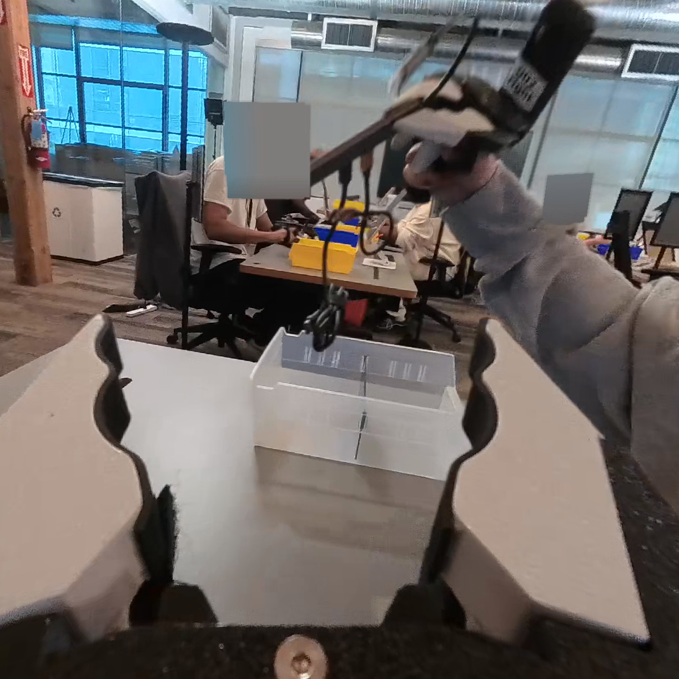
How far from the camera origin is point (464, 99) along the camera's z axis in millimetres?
426

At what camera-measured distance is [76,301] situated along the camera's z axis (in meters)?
3.134

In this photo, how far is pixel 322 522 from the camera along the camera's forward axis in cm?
46.2

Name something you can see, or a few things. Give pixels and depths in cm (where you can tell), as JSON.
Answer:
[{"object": "grey table", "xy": [202, 444], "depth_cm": 55.3}, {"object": "clear plastic bin", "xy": [352, 404]}]

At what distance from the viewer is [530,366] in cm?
11.1

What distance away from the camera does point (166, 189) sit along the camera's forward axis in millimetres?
2094

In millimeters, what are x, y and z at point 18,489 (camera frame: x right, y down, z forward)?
(-54, 25, 68)

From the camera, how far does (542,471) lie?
82 millimetres

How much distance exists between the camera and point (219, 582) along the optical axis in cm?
36.9

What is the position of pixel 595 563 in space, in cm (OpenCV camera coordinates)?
(3.6, 3.2, 6.7)

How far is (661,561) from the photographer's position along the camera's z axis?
0.069 metres
